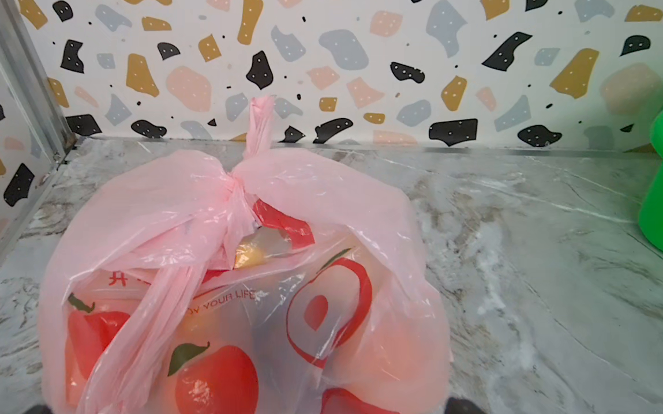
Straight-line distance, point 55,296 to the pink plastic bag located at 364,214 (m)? 0.184 metres.
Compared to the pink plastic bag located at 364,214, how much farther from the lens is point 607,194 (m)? 0.242 metres.
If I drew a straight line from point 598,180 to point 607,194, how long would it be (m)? 0.021 metres.
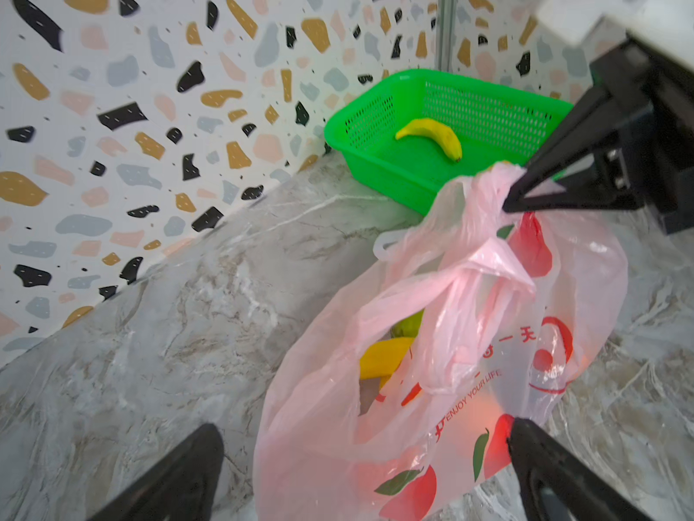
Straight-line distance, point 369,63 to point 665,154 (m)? 0.617 metres.
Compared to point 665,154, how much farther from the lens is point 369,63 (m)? 0.503 metres.
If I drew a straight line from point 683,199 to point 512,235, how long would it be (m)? 0.094 metres.
